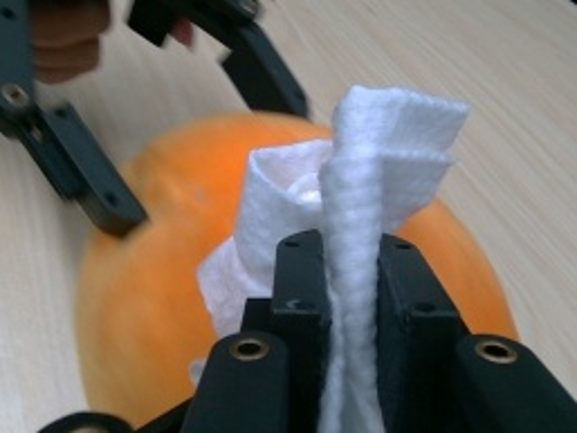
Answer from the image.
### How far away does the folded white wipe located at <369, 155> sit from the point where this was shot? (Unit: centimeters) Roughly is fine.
9 cm

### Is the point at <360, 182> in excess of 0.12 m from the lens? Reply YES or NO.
NO

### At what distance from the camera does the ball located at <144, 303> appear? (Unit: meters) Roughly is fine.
0.10 m

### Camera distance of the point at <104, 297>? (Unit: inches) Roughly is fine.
5 in

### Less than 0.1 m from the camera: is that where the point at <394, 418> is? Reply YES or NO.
YES

